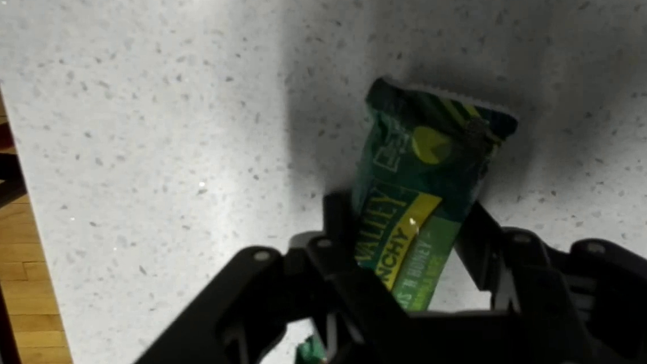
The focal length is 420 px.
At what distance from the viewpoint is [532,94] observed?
0.154 meters

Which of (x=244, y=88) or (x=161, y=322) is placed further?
(x=161, y=322)

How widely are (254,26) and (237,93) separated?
2.5 cm

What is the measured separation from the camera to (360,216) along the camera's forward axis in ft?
0.487

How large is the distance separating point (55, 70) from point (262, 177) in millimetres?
84

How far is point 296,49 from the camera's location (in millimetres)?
148

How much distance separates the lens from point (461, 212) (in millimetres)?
142

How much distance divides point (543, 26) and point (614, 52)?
29mm

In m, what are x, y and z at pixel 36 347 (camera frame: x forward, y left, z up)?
(1.307, 0.895, -0.515)

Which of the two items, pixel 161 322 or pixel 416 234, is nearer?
pixel 416 234

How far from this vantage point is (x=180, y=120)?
157mm

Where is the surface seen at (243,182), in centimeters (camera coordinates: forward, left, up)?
(16.5, 3.2, 0.0)

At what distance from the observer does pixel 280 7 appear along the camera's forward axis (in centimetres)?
14.3

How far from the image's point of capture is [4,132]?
0.350 metres

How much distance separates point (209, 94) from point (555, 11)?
126 millimetres

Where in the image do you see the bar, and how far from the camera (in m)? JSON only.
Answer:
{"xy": [410, 202], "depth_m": 0.142}

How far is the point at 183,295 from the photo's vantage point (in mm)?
184
